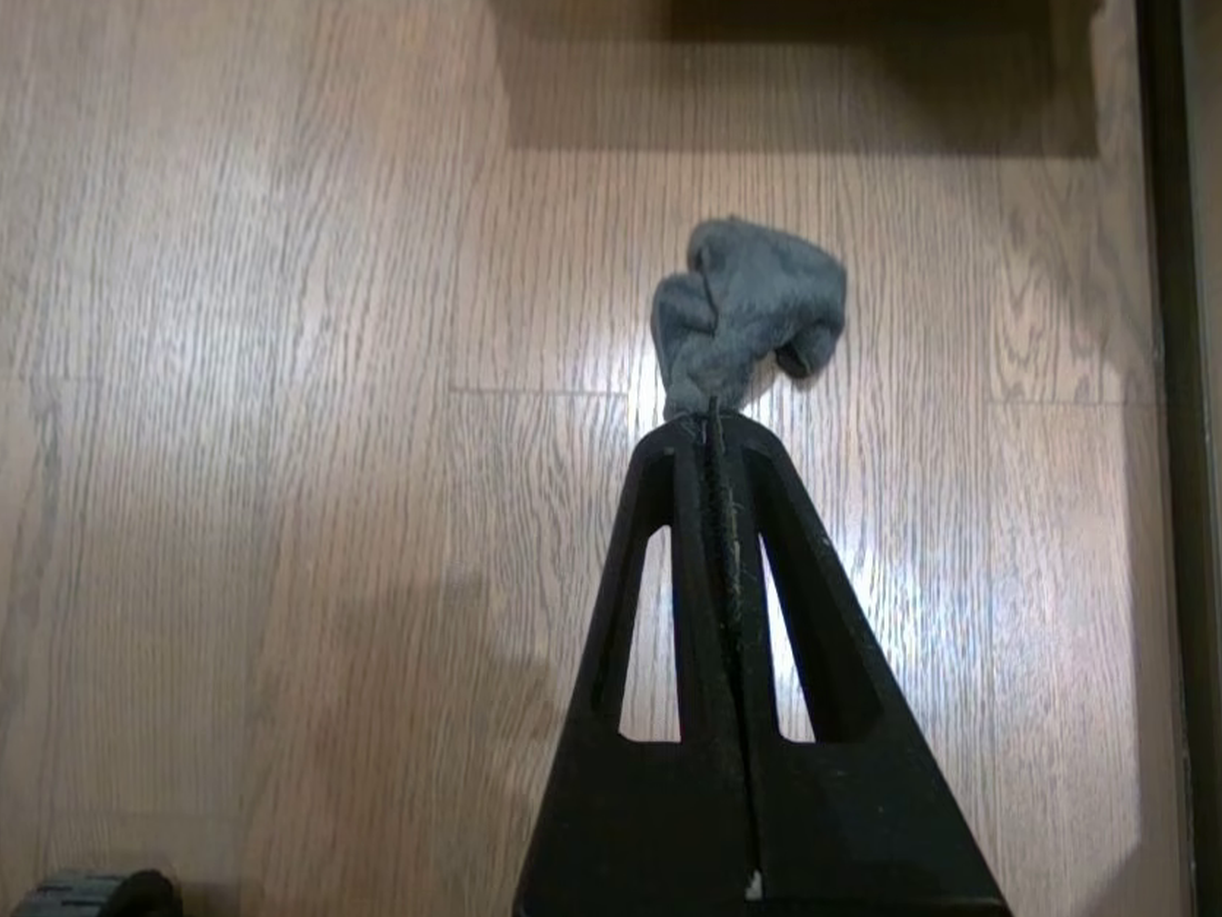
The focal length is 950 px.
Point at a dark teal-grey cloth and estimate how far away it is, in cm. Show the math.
Position in the image: (753, 300)
Edges: (651, 325), (844, 296)
Size in the image = √((844 − 651)² + (325 − 296)²) = 195 px
Actual size ≈ 13.1 cm
Depth = focal length × actual size / size in the image = 950 × 13.1 / 195 = 63.8 cm
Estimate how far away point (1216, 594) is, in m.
0.577
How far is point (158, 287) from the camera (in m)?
0.678
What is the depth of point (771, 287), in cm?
60.1
